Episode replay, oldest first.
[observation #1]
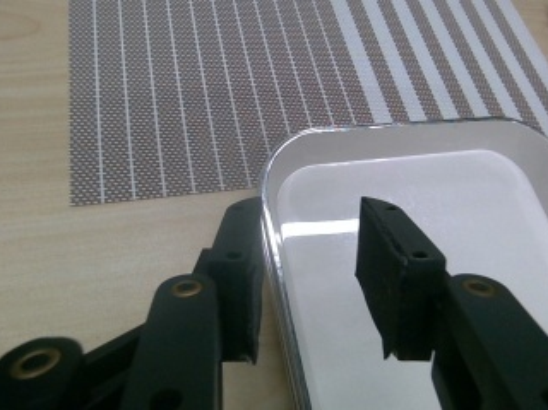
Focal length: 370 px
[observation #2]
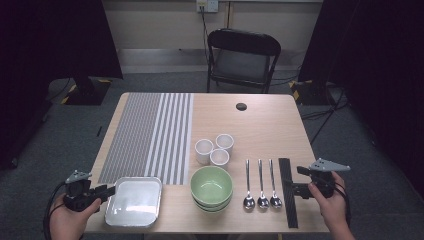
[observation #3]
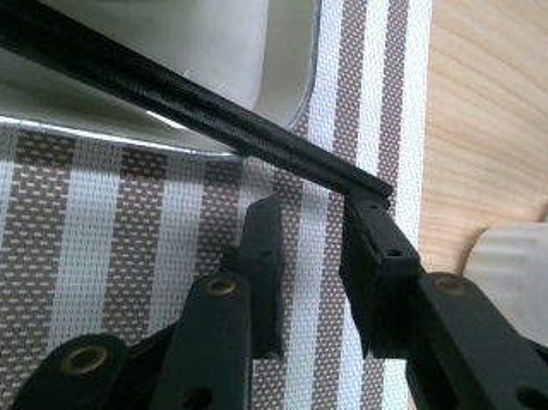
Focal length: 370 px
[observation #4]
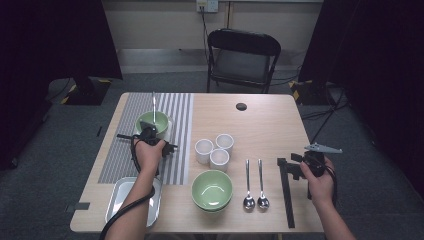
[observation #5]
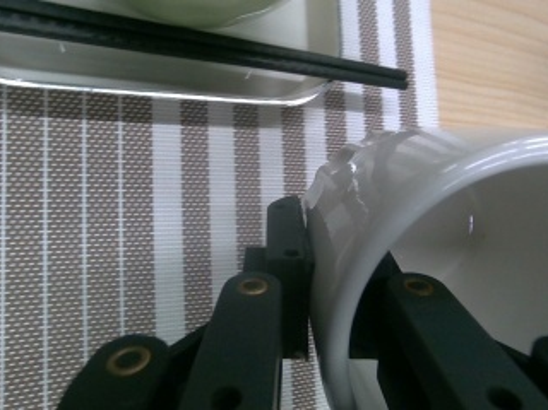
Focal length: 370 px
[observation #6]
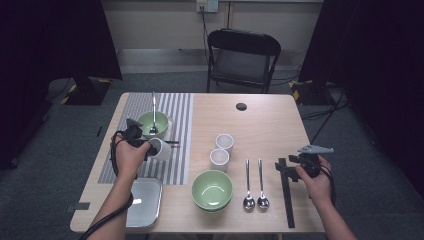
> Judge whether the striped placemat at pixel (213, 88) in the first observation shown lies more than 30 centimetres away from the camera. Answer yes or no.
no
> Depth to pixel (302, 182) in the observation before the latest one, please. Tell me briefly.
Around 17.3 centimetres.
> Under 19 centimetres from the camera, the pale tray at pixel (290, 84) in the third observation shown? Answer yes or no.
yes
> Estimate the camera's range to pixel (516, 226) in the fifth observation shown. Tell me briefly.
Roughly 13.1 centimetres from the viewpoint.
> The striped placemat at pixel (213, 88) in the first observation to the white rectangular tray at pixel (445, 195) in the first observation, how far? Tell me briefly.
Looks like 13.2 centimetres.
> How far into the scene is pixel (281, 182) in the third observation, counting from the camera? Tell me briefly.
About 12.1 centimetres.
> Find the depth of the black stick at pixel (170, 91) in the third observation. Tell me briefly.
The black stick at pixel (170, 91) in the third observation sits about 7.1 centimetres away.
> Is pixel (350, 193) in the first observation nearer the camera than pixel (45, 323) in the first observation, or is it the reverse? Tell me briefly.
That's pixel (45, 323) in the first observation.
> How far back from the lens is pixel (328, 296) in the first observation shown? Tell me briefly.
Its depth is about 15.9 centimetres.
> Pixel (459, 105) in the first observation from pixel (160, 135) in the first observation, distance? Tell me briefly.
17.5 centimetres
